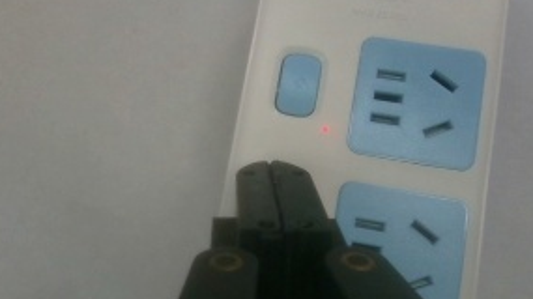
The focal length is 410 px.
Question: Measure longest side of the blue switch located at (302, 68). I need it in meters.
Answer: Approx. 0.017m.

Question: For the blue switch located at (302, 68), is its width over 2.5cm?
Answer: No.

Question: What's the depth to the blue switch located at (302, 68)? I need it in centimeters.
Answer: Approx. 11.6cm.

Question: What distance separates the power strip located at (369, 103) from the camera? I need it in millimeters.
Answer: Approx. 113mm.

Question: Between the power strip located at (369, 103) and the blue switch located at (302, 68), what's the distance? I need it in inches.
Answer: Approx. 0.8in.

